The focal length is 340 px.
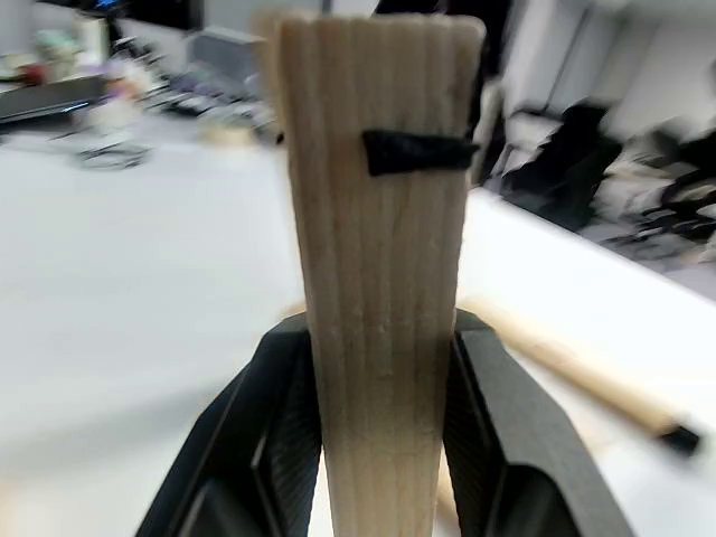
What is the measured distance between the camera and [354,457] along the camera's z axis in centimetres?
8.1

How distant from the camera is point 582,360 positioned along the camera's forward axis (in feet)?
1.082

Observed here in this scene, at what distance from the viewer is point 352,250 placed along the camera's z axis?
0.205 feet

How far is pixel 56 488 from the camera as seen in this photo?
0.557 ft

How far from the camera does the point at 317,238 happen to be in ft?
0.202

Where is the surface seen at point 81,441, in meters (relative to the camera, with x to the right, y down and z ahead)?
(-0.164, 0.085, 0.191)

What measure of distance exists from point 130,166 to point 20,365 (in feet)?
1.469

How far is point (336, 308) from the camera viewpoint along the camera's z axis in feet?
0.217

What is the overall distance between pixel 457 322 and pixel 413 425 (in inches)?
1.02

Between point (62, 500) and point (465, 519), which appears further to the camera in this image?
point (62, 500)

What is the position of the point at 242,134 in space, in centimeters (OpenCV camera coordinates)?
(-30.2, -36.8, 80.0)

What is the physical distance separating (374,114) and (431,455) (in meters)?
0.075

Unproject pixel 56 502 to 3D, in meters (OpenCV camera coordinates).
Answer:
(-0.155, 0.104, 0.164)

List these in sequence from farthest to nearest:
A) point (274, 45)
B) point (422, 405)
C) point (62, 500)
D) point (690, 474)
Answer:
1. point (690, 474)
2. point (62, 500)
3. point (422, 405)
4. point (274, 45)

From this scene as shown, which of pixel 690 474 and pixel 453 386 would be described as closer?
pixel 453 386

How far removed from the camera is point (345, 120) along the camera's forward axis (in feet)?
0.181

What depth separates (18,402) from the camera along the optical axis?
201 millimetres

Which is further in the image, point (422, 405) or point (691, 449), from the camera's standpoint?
point (691, 449)

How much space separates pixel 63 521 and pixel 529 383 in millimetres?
221

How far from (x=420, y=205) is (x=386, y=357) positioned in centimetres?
3.2

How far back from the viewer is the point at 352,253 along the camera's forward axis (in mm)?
63

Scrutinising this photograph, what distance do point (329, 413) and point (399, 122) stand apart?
0.197 feet

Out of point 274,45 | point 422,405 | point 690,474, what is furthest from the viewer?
point 690,474
